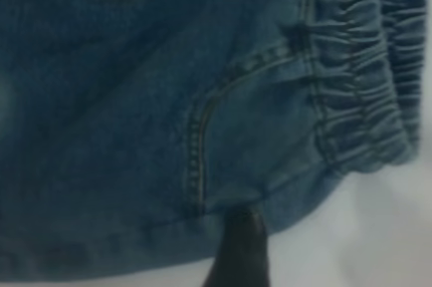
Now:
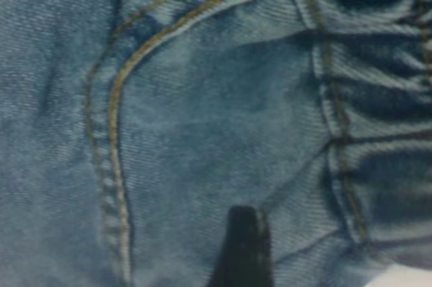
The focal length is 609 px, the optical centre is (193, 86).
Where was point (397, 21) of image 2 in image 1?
[344, 70]
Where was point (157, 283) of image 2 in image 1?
[217, 204]
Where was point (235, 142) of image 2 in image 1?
[270, 125]
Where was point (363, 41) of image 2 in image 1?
[330, 79]
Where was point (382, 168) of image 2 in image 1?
[335, 130]
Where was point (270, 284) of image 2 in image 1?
on the gripper
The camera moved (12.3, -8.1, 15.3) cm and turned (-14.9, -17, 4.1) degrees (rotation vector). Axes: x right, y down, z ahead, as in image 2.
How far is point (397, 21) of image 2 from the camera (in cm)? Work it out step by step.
Match in image 1: (344, 70)
Lens distortion: small
Corrected for the turn = (344, 70) rotated by (14.9, 17, -4.1) degrees = (564, -128)
Disparity in x = 564 − 397 = 167 px
Pixels from centre = 564 − 193 = 371 px
Depth = (focal length × move right − pixels from centre × move ahead) / disparity = (609 × 12.3 − 371 × 15.3) / 167 = (7490.7 − 5676.3) / 167 = 1814.4 / 167 = 10.9 cm
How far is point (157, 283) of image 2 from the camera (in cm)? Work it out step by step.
Match in image 1: (217, 204)
Lens distortion: small
Corrected for the turn = (217, 204) rotated by (14.9, 17, -4.1) degrees = (408, 36)
Disparity in x = 408 − 157 = 251 px
Pixels from centre = 408 − 193 = 215 px
Depth = (focal length × move right − pixels from centre × move ahead) / disparity = (609 × 12.3 − 215 × 15.3) / 251 = (7490.7 − 3289.5) / 251 = 4201.2 / 251 = 16.7 cm
